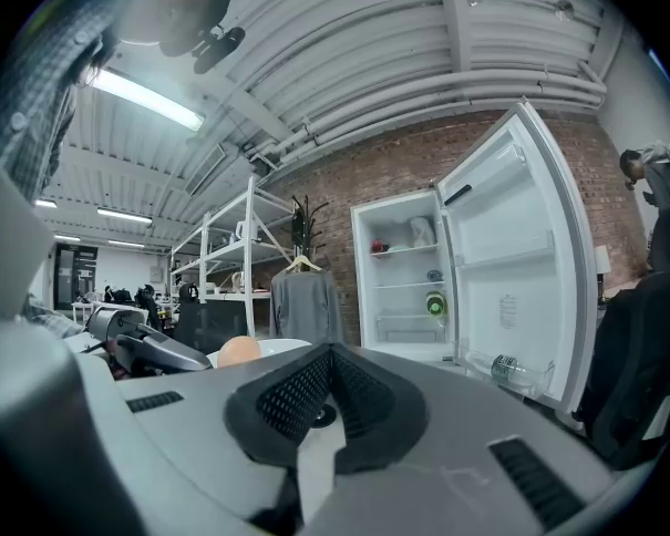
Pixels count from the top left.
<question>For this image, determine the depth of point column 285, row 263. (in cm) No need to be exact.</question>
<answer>188 centimetres</answer>
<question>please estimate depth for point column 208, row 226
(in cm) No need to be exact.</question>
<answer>165 centimetres</answer>
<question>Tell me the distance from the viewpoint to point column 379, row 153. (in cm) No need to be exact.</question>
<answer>138 centimetres</answer>
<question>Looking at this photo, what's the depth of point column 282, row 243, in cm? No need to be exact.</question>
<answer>189 centimetres</answer>
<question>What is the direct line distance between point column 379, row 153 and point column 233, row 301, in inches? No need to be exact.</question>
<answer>72 inches</answer>
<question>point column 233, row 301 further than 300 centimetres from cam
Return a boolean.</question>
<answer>False</answer>
